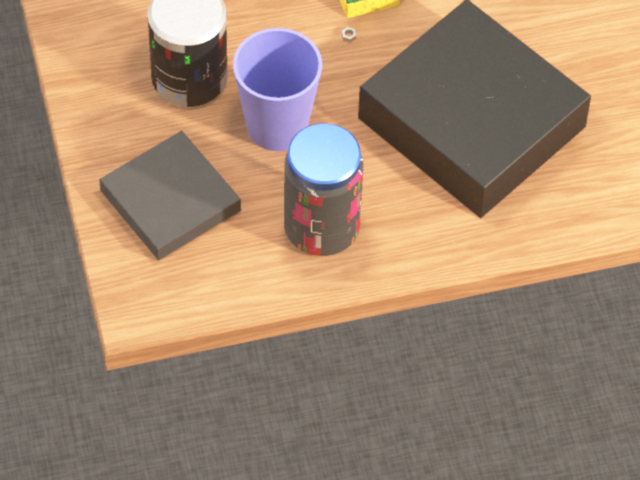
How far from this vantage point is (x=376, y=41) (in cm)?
267.9

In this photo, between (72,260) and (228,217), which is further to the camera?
(72,260)

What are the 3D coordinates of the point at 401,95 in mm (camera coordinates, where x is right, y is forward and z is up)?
(77, 2579, 137)

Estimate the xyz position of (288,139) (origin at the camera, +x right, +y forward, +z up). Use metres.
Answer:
(-0.030, 2.590, 0.095)

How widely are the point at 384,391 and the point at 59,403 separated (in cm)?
40.5

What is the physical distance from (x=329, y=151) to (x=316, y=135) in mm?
21

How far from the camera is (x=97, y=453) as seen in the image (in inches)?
131.95

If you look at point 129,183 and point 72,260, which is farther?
point 72,260

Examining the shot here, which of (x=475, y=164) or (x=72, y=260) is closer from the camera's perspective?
(x=475, y=164)

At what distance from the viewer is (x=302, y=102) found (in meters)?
2.535

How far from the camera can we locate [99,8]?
2695mm

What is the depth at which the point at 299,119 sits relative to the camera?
2564 millimetres

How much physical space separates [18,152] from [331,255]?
112.3 centimetres

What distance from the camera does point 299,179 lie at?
245.0cm

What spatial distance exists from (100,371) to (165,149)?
0.878 metres

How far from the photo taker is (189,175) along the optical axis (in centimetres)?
256.6

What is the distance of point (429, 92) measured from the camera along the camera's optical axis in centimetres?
258.1

